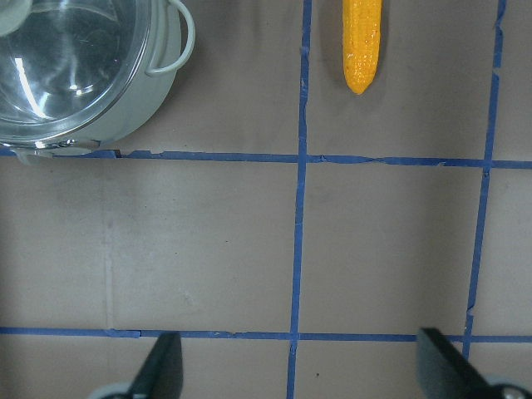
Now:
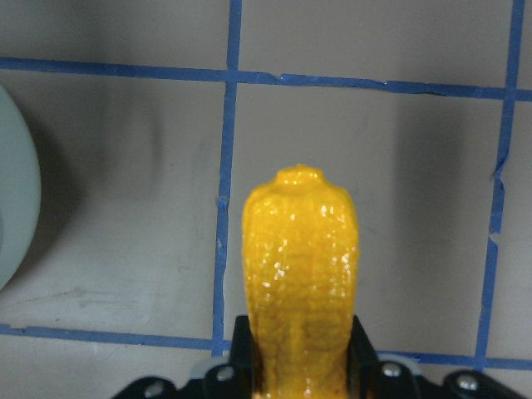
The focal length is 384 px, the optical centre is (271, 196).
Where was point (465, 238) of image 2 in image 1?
[476, 72]
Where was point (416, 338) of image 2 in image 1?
[442, 147]
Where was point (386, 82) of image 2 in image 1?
out of view
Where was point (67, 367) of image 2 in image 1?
[194, 181]
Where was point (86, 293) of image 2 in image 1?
[207, 124]
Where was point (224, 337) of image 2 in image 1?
[307, 153]
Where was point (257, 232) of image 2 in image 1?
out of view
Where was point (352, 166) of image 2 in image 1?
[396, 21]
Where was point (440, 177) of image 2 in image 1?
[458, 27]
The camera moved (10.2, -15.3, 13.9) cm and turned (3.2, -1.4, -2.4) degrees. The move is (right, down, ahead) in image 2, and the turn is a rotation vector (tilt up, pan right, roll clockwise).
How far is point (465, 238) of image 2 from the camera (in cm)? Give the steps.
Same point in image 1: (476, 72)
Lens distortion: small
Corrected for the turn = (476, 72) rotated by (-3.2, 1.4, 2.4) degrees = (489, 103)
Shift in y = 103 - 238 = -135 px
Pixels from centre = 103 - 196 = -93 px
Depth = (focal length * move down - pixels from centre * move ahead) / shift = (384 * (-15.3) - (-93) * 13.9) / (-135) = (-5875.2 - (-1292.7)) / (-135) = -4582.5 / (-135) = 33.9 cm
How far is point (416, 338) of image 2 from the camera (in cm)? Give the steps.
Same point in image 1: (442, 147)
Lens distortion: small
Corrected for the turn = (442, 147) rotated by (-3.2, 1.4, 2.4) degrees = (454, 176)
Shift in y = 176 - 338 = -162 px
Pixels from centre = 176 - 196 = -20 px
Depth = (focal length * move down - pixels from centre * move ahead) / shift = (384 * (-15.3) - (-20) * 13.9) / (-162) = (-5875.2 - (-278)) / (-162) = -5597.2 / (-162) = 34.6 cm
